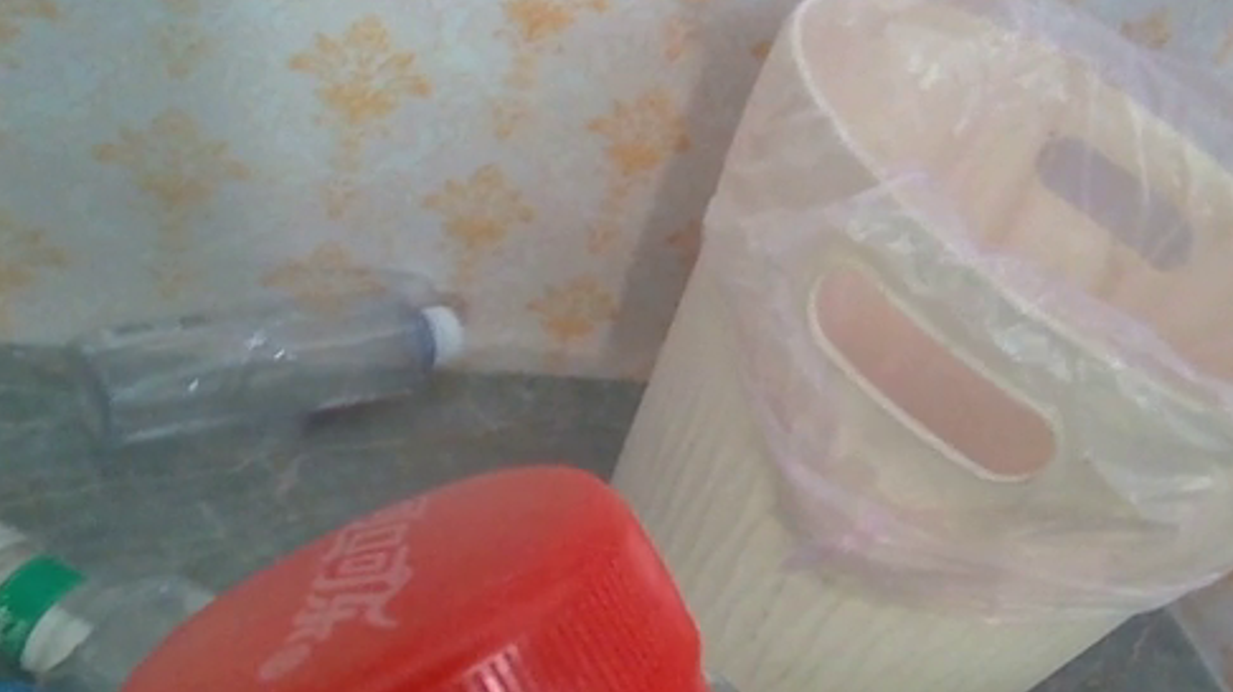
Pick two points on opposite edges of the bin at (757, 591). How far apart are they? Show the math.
Real size ≈ 23.2 cm
Opposite edges: (771, 53), (1128, 619)
Size in pixels = √((1128 − 771)² + (619 − 53)²) = 669 px
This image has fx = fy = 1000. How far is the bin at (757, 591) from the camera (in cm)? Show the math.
Distance from the camera = focal length × real size ÷ size in pixels = 1000 × 23.2 ÷ 669 = 34.7 cm
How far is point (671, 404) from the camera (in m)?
0.405
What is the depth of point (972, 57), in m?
0.450
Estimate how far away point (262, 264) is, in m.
0.511
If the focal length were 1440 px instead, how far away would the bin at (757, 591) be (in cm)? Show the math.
Distance from the camera = focal length × real size ÷ size in pixels = 1440 × 23.2 ÷ 669 = 49.9 cm
